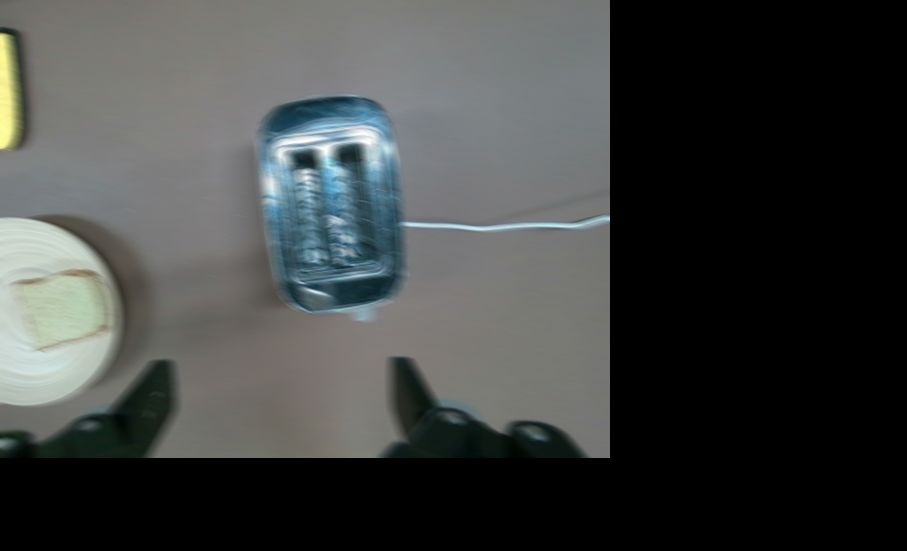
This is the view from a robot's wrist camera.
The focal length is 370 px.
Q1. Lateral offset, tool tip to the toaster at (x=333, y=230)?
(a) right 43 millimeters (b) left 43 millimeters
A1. (a)

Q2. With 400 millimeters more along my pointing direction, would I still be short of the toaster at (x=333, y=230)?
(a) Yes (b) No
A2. (b)

